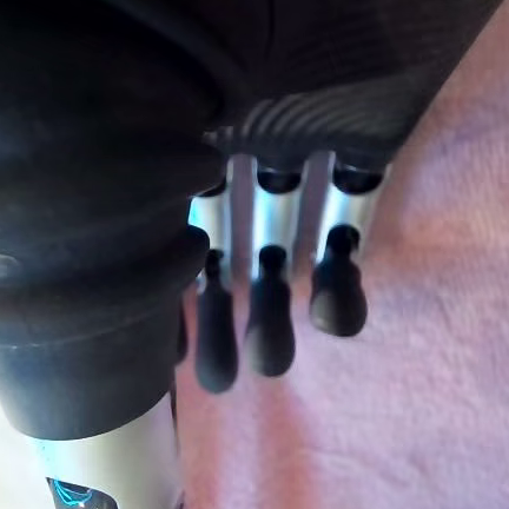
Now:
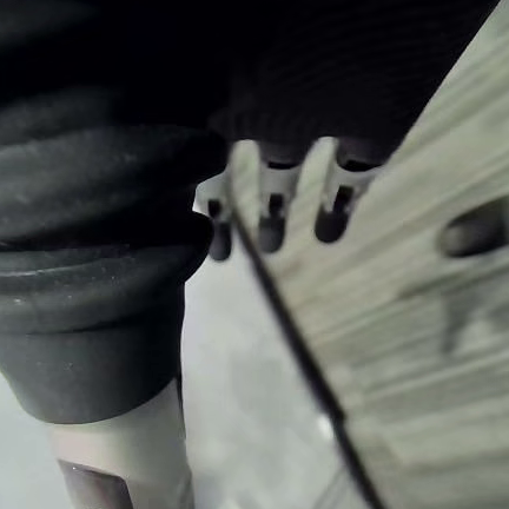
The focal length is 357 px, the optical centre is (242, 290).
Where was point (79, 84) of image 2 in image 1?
on the gripper
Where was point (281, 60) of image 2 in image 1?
on the gripper
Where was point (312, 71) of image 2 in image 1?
on the gripper
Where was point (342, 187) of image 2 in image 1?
on the gripper
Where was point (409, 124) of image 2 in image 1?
on the gripper
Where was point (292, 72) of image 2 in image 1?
on the gripper
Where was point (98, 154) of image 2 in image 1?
on the gripper
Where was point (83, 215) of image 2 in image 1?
on the gripper
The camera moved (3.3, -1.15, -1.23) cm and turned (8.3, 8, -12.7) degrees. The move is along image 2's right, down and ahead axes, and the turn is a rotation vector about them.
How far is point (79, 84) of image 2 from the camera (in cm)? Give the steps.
Same point in image 1: it moves with the camera, so can't triangulate
Depth ≈ 4.2 cm
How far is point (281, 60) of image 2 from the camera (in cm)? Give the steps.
Same point in image 1: it moves with the camera, so can't triangulate
Depth ≈ 6.2 cm
